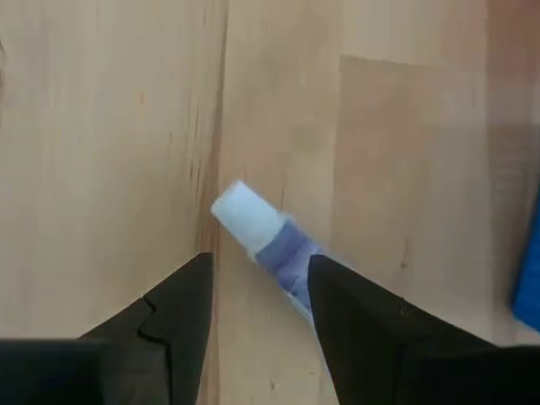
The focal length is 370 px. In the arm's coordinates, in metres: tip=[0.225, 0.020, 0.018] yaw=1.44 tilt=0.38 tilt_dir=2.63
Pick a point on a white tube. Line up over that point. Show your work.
White tube: at (266, 239)
Going straight down, the gripper lands at: (259, 260)
Gap right in the picture ~ 0.002 m
Gap up in the picture ~ 0.007 m
Picture right, in the arm's axes = (cos(yaw), sin(yaw)) = (cos(1.44), sin(1.44)) = (0.130, 0.991)
Picture up, in the arm's axes = (-sin(yaw), cos(yaw)) = (-0.991, 0.130)
Move = gap right * picture right + gap up * picture up = 0.002 * (0.130, 0.991) + 0.007 * (-0.991, 0.130) = (-0.007, 0.003) m
Target = tip + move = (0.225, 0.020) + (-0.007, 0.003) = (0.218, 0.023) m
Distance to move = sqrt((-0.007)**2 + 0.003**2) = 0.008 m
Lined up to begin with (within 0.02 m)? 0.008 < 0.02, so yes
